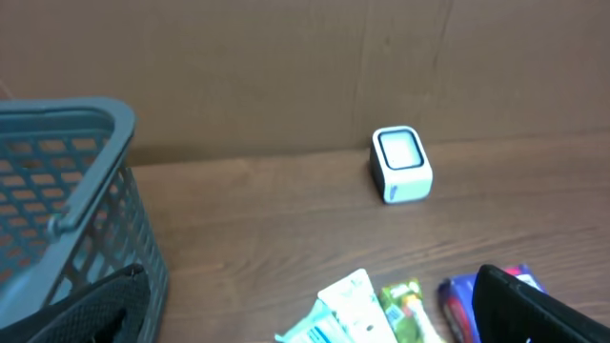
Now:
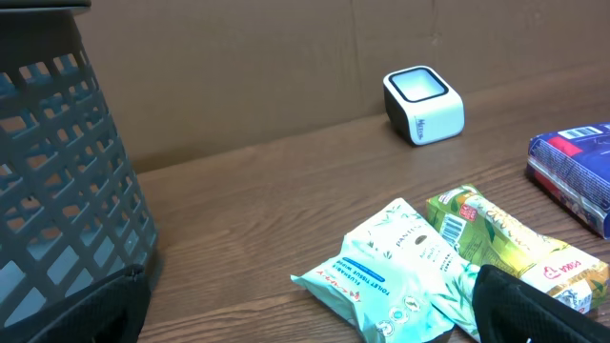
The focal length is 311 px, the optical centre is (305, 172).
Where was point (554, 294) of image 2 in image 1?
out of view
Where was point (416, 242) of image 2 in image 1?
[367, 330]
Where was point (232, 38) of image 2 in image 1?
[240, 66]
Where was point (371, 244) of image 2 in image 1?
[334, 313]
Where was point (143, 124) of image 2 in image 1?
[142, 124]
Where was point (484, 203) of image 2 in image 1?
[418, 310]
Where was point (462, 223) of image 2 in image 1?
[401, 315]
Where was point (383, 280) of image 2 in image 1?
out of view
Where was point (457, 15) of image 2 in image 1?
[452, 81]
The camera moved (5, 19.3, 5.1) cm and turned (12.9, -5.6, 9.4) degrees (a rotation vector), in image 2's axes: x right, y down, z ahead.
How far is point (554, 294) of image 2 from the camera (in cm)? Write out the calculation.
Same point in image 1: out of view, so can't triangulate
Depth: about 20.2 cm
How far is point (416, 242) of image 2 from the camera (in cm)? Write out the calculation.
Same point in image 1: (367, 330)
Lens distortion: small
Corrected for the turn = (367, 330) rotated by (-12.9, 5.6, -9.4) degrees = (449, 420)
Parallax in y = 420 - 242 = 178 px
Pixels from centre = 420 - 172 = 248 px
Depth = (focal length * move down - pixels from centre * move ahead) / parallax = (311 * 19.3 - 248 * 5.1) / 178 = (6002.3 - 1264.8) / 178 = 4737.5 / 178 = 26.6 cm
